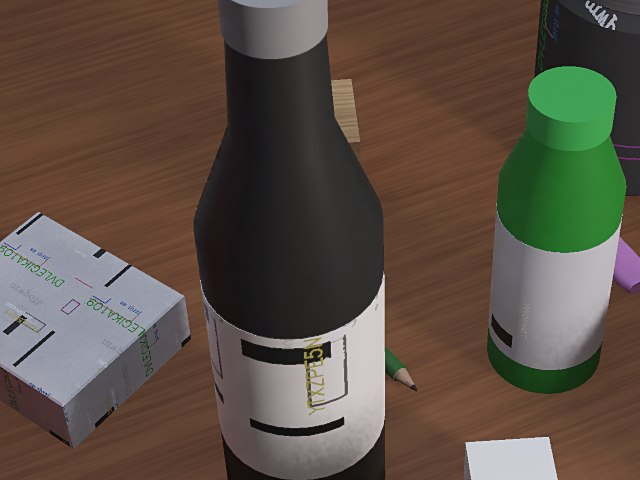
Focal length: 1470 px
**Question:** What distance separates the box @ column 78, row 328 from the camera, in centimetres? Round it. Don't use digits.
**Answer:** Fifty-eight centimetres.

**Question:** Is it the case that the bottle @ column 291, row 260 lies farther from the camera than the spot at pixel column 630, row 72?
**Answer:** No.

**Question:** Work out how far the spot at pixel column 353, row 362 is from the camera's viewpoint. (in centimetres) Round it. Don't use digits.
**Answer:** Forty-eight centimetres.

